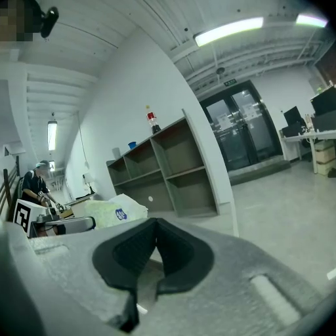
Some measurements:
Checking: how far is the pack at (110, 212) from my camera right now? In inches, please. Approximately 7 in.
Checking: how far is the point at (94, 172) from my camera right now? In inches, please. Approximately 54 in.
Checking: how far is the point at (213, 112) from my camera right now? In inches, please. Approximately 110 in.
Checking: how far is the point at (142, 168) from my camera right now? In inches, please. Approximately 33 in.
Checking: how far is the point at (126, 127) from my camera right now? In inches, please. Approximately 34 in.
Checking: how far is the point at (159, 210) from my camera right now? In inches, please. Approximately 33 in.
